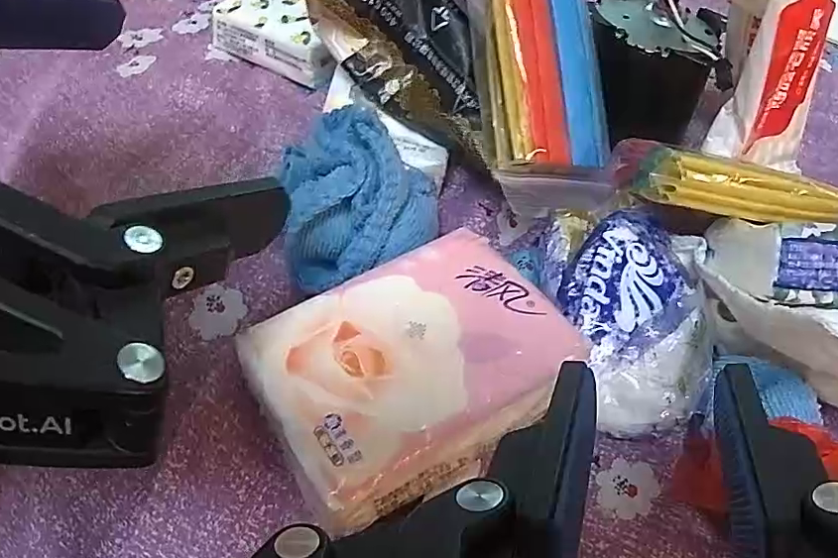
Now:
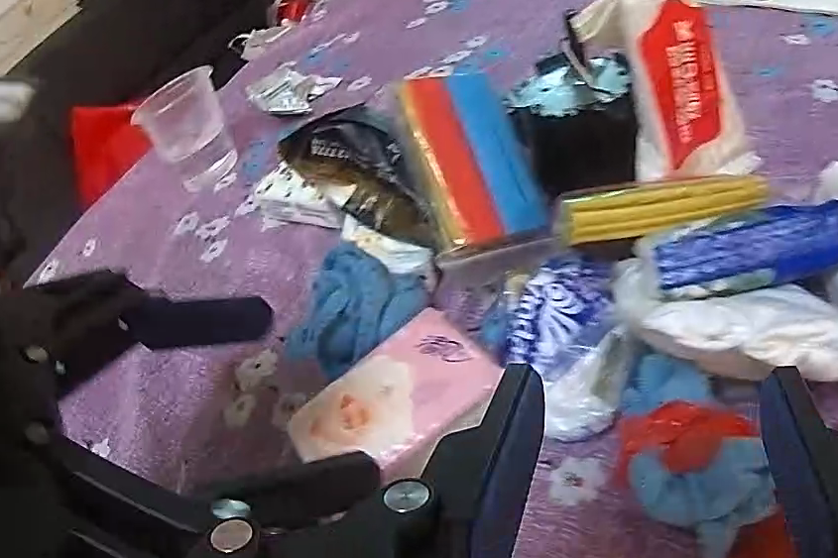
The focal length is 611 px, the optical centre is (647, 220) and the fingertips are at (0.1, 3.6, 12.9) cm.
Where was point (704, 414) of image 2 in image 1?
[831, 438]
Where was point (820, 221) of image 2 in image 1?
out of view
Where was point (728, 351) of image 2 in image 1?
out of view
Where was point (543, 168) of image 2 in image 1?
[610, 101]
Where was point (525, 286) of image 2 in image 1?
[596, 236]
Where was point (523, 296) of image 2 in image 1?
[595, 248]
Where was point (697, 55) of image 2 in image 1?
[810, 48]
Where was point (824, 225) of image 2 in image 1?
out of view
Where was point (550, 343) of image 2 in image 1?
[629, 315]
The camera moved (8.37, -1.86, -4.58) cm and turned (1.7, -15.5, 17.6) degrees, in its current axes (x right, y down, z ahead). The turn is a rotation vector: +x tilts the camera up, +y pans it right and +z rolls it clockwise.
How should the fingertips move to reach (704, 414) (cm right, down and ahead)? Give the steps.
Same point in image 1: (831, 438)
Lens distortion: large, but it has little effect on this depth
With the camera's turn undone = (831, 438) rotated by (-1.7, 15.5, -17.6) degrees = (1108, 388)
Disparity in x = 1108 - 704 = 404 px
Pixels from centre = 1108 - 647 = 461 px
Depth = (focal length * move right - pixels from centre * move ahead) / disparity = (611 * 8.37 - 461 * (-4.58)) / 404 = (5114.07 - (-2111.38)) / 404 = 7225.45 / 404 = 17.9 cm
Right of the camera ~ 1.7 cm
Down from the camera ~ 5.9 cm
Offset = (right, down, depth) - fingertips = (1.7, 5.9, 17.9) - (0.1, 3.6, 12.9) = (1.6, 2.3, 5.0) cm
Between the fingers? no
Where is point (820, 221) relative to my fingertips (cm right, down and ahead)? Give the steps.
Same point in image 1: out of view, so can't triangulate
Estimated depth ~ 21.0 cm
Right of the camera ~ 6.1 cm
Down from the camera ~ 0.0 cm
Offset = (right, down, depth) - fingertips = (6.1, 0.0, 21.0) - (0.1, 3.6, 12.9) = (6.0, -3.6, 8.1) cm
Between the fingers? no
